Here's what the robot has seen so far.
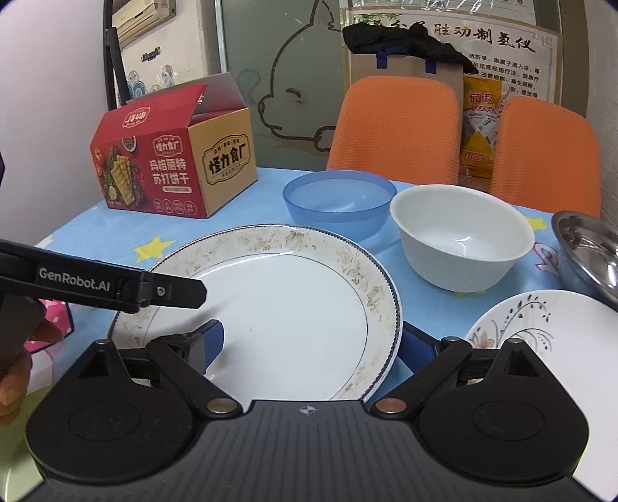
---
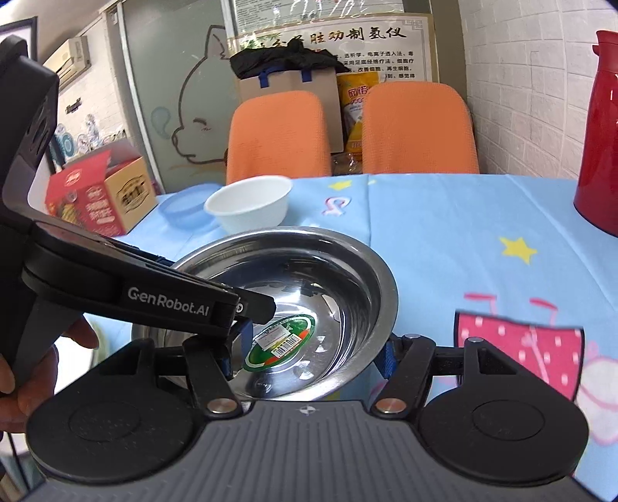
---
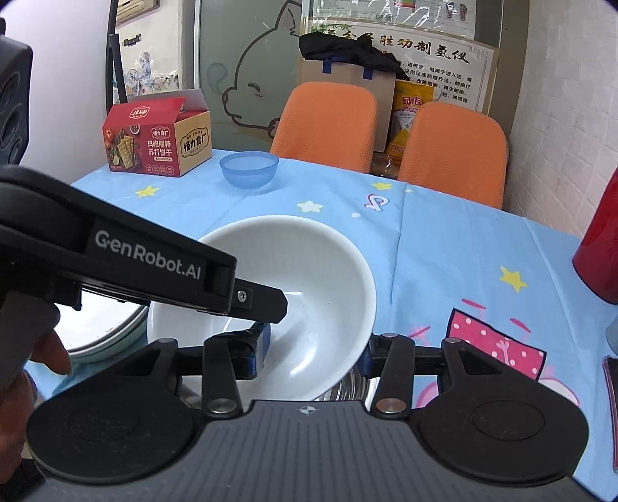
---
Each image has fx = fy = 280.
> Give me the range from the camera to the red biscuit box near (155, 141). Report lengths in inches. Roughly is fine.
Estimated at 18 inches.
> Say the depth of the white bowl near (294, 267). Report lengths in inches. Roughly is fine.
Roughly 6 inches from the viewpoint.
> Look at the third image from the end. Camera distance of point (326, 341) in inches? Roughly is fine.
Depth: 6 inches.
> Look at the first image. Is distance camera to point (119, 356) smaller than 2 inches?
no
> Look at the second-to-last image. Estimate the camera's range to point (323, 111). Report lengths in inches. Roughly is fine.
It's about 32 inches away.
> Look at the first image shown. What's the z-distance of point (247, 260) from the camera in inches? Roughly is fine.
I'd say 8 inches.
